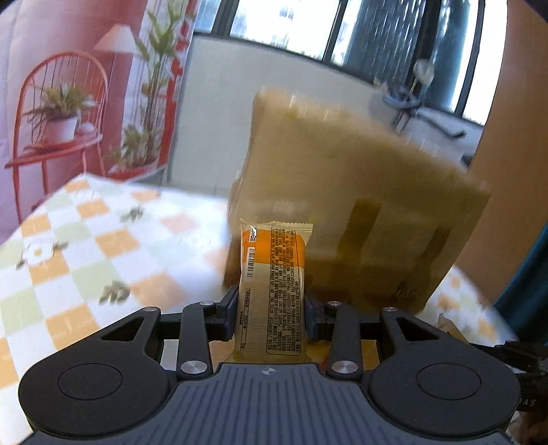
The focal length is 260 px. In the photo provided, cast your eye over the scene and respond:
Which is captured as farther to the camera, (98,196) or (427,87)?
(427,87)

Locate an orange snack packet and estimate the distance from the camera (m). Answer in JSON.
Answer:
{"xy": [272, 274], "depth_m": 0.135}

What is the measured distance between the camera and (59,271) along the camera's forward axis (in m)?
0.232

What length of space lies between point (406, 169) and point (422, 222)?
0.228 ft

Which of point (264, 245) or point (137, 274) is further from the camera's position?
point (137, 274)

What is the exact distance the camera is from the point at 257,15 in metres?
1.221

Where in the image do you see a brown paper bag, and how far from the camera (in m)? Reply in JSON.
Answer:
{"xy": [356, 191], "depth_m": 0.225}

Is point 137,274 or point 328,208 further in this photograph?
point 137,274

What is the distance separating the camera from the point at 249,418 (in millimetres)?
43

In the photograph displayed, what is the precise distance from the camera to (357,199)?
22.9 centimetres

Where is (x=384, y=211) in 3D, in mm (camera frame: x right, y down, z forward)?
(114, -22, 236)

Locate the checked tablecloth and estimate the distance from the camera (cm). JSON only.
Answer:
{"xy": [89, 246], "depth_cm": 28.4}

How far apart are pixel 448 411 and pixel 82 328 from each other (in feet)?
0.931

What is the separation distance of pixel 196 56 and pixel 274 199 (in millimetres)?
1493

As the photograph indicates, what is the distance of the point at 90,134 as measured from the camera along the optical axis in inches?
29.92

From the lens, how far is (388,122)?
1.586 metres

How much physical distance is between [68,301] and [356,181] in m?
0.325

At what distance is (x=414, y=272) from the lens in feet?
0.930

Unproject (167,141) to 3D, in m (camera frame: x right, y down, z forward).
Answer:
(-0.564, -0.505, 1.260)

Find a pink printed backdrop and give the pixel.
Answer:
[69,102]

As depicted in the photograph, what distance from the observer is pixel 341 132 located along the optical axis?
19.5cm
